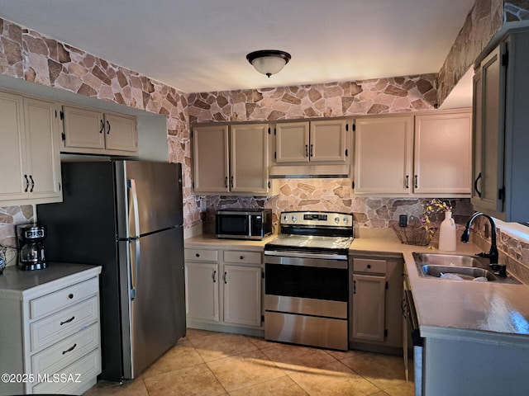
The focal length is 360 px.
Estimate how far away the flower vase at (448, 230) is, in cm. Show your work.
Edges: (447, 210), (447, 251)
True span ~ 34.5 cm
Span in the image = 251 - 210 = 41 px
Depth = focal length * true span / span in the image = 360 * 34.5 / 41 = 302.9 cm
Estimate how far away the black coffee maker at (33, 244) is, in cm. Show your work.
Edges: (29, 223), (31, 270)
True span ~ 32.3 cm
Span in the image = sqrt((31 - 29)**2 + (270 - 223)**2) = 47 px
Depth = focal length * true span / span in the image = 360 * 32.3 / 47 = 247.4 cm
